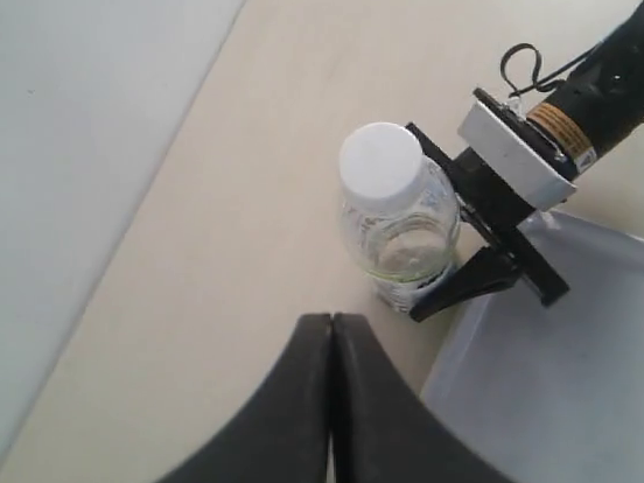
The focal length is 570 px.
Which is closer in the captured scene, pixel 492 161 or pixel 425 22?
pixel 492 161

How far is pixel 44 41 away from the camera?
41.0cm

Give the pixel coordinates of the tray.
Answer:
(590,393)

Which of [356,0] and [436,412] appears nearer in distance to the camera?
[436,412]

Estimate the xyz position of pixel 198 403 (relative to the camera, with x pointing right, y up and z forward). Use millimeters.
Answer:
(-98, -128, 473)

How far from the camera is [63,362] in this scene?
1.700 feet

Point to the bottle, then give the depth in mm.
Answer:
(408,243), 301 mm

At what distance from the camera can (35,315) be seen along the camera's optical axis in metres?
0.49

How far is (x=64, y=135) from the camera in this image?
455mm

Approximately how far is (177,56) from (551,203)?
391mm

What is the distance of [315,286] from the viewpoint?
48.4 centimetres

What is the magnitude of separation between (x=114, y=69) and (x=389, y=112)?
0.797 feet

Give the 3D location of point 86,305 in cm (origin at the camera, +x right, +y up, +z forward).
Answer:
(-21.4, -5.7, 53.4)

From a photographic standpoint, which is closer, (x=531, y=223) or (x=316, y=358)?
(x=316, y=358)

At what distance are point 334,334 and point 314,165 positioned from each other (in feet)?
1.42

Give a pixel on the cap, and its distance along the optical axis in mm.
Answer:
(380,168), 244 mm

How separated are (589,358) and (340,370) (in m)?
0.37

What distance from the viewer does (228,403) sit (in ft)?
1.53

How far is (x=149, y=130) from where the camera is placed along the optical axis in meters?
0.55

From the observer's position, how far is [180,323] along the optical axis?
503 mm
